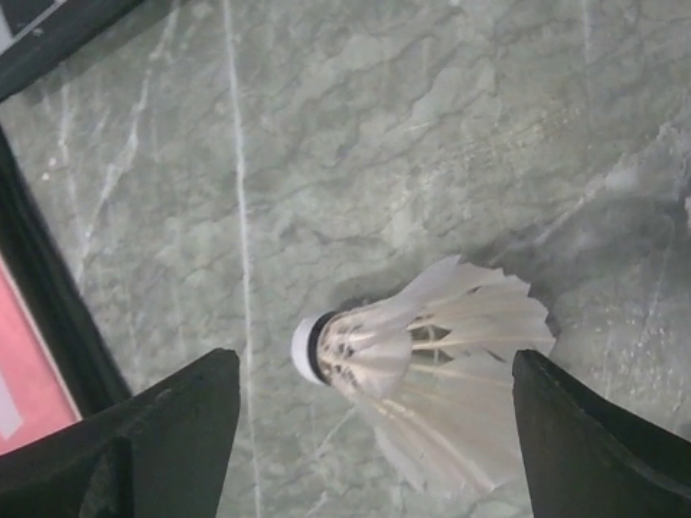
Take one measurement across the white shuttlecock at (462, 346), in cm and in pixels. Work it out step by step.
True span ≈ 6.2 cm
Edges: (375, 434), (526, 283)
Span in pixels = √((526 − 375)² + (434 − 283)²) = 214 px
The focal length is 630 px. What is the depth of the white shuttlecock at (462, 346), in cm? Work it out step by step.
Distance from the camera = focal length × true span / span in pixels = 630 × 6.2 / 214 = 18.3 cm
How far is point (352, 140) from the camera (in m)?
0.21
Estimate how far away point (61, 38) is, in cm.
23.2
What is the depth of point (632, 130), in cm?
16.3
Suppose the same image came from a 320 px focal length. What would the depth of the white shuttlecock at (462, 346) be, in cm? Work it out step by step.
Distance from the camera = focal length × true span / span in pixels = 320 × 6.2 / 214 = 9.3 cm
